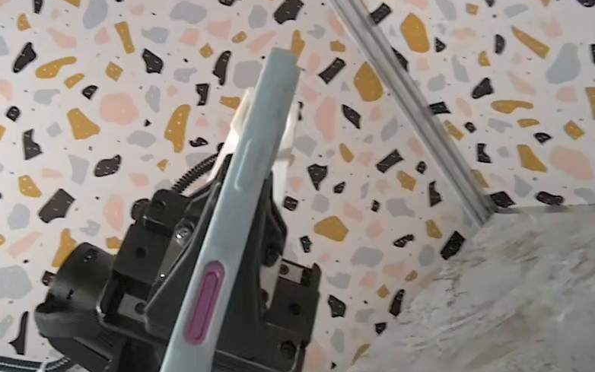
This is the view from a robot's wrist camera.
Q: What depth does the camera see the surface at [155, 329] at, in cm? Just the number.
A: 21.7
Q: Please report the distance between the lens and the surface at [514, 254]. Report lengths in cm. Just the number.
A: 82.6
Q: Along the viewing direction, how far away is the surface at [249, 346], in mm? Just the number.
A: 219
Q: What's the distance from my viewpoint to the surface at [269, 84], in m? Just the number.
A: 0.167
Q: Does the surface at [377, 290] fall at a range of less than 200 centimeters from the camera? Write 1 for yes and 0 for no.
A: 1
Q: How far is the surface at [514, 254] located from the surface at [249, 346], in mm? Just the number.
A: 696
